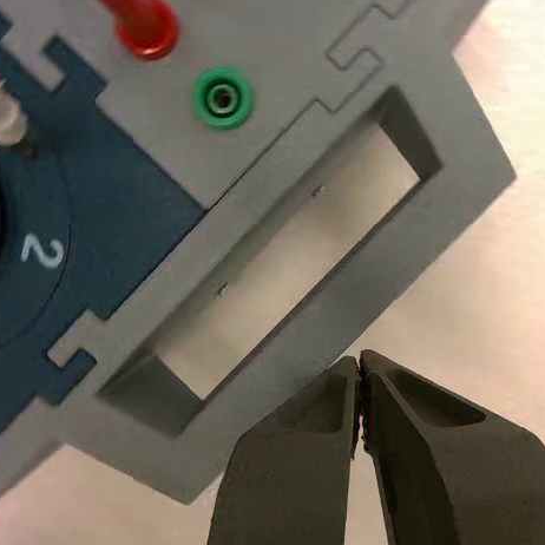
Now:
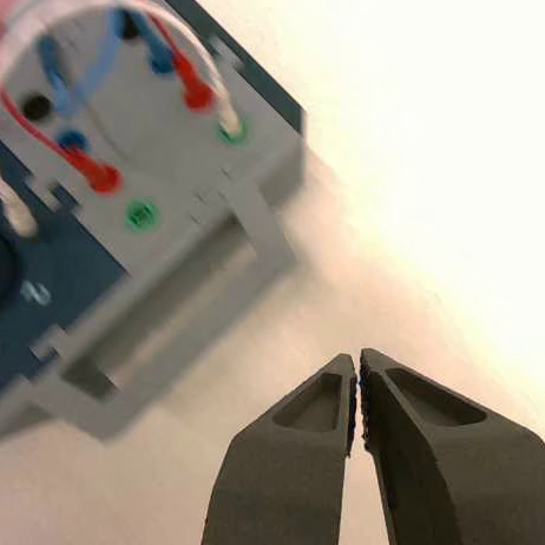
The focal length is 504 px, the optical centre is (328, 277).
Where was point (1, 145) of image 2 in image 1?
out of view
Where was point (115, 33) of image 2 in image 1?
out of view
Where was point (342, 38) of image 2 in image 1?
out of view
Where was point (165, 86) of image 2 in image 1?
out of view
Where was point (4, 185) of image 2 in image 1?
out of view
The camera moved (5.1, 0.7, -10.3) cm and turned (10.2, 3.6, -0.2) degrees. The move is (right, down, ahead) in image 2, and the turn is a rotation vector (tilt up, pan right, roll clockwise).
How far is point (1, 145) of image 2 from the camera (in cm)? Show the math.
Match in image 1: out of view, so can't triangulate
Estimated depth ≈ 22.4 cm
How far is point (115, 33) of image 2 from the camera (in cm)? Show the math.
Match in image 1: out of view, so can't triangulate
Estimated depth ≈ 22.9 cm
